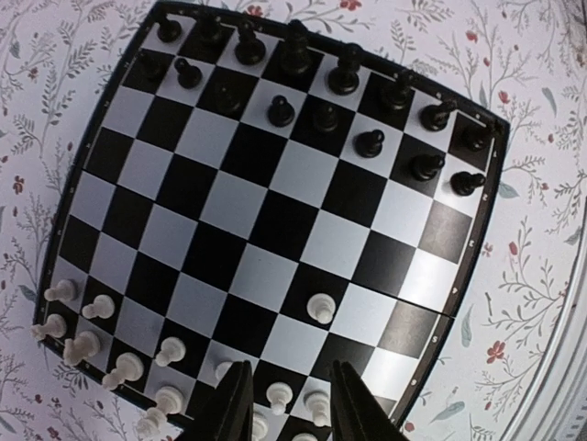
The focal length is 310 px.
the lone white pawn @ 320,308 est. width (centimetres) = 1.6
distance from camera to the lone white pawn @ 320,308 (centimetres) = 16.6
